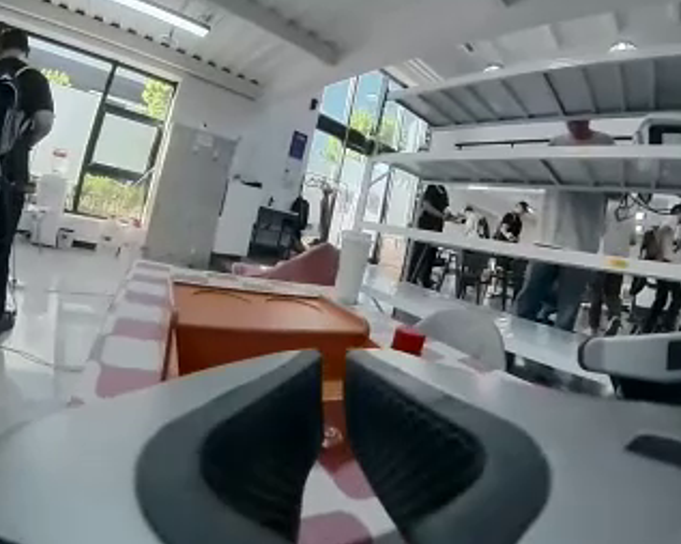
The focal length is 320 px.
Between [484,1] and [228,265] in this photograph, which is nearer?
[484,1]

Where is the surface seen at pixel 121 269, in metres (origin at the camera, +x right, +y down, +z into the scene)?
(-2.392, 0.069, 3.191)

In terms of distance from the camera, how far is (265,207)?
4.900m

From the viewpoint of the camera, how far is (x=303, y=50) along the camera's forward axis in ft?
9.117

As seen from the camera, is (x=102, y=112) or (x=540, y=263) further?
(x=102, y=112)

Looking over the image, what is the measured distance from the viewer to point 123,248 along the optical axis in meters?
3.564

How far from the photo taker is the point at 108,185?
3.651 m

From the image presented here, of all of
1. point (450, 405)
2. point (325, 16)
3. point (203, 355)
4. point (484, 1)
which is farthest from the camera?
point (325, 16)

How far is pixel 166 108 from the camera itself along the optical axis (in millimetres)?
3832

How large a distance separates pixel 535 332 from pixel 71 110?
5.133 m

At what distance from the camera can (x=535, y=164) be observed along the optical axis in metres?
1.349

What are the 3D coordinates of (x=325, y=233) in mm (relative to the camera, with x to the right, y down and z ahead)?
(-277, -705, 5963)

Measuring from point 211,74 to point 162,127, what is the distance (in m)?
1.054

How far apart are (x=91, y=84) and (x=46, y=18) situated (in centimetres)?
104.7

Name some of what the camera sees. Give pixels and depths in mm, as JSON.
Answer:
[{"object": "box", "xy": [263, 321], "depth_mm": 380}]

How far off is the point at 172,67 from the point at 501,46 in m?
6.183

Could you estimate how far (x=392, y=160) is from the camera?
186.7 cm

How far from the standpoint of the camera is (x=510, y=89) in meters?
1.433
